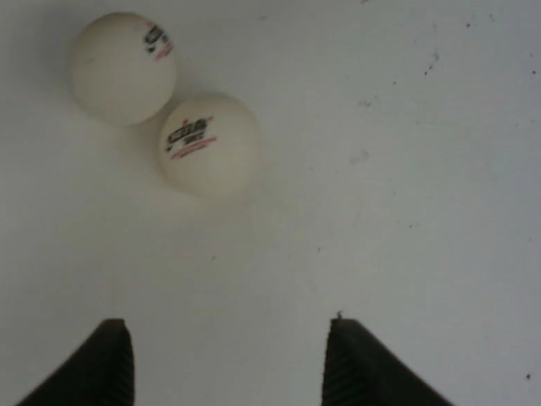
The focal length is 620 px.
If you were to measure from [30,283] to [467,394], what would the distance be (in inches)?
7.98

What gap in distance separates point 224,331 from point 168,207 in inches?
2.14

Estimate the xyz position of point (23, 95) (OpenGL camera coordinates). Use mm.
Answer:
(-95, 41, -234)

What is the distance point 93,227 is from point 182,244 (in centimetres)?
3.7

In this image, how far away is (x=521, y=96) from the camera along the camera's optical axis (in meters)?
0.38

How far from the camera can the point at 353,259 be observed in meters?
0.29

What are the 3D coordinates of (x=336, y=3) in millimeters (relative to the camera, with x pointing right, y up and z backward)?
(34, 104, -330)

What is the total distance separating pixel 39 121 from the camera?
23.4 centimetres

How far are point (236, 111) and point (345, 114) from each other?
92 mm

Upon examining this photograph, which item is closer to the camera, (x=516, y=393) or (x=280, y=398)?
(x=280, y=398)

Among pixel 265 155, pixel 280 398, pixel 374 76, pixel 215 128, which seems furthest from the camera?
pixel 374 76

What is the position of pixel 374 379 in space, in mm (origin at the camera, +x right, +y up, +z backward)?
(15, -26, -92)

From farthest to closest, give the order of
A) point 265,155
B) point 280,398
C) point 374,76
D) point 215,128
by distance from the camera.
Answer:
point 374,76
point 265,155
point 280,398
point 215,128

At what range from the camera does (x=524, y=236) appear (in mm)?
347

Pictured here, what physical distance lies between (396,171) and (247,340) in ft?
0.40

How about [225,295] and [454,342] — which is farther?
[454,342]

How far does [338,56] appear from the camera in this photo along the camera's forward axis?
1.048ft

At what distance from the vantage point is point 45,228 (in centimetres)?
22.3

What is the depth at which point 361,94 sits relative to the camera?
320 millimetres

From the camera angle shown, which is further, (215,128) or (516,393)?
(516,393)

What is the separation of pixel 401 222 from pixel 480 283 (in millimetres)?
53

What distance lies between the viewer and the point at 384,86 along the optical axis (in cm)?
33.0

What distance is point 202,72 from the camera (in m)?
0.28
